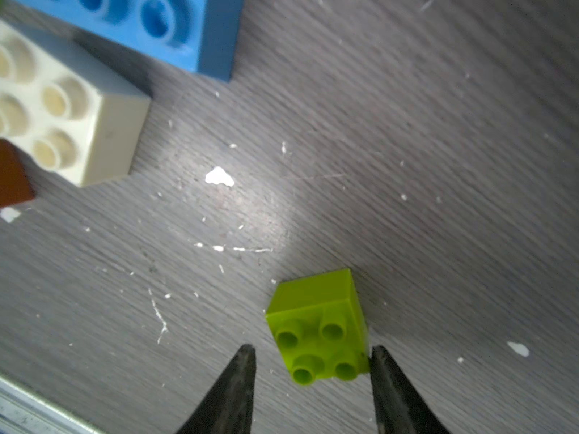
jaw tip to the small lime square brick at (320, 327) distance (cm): 2
